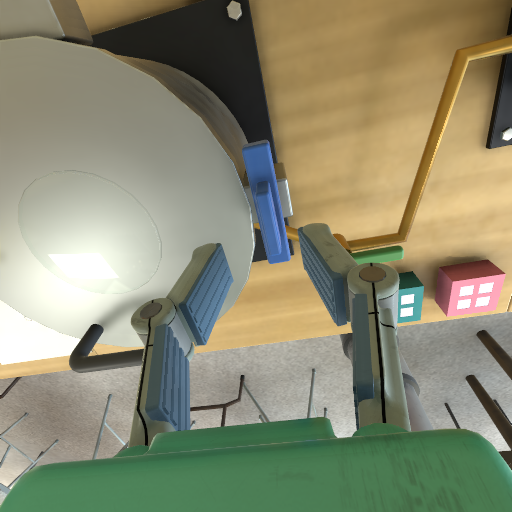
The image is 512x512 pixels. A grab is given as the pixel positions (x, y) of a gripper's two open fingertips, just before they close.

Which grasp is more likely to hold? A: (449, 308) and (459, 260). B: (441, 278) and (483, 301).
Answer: A

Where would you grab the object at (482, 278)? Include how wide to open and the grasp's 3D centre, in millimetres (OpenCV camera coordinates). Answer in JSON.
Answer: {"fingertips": [[437, 308], [451, 264]], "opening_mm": 81, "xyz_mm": [273, 46, 414]}

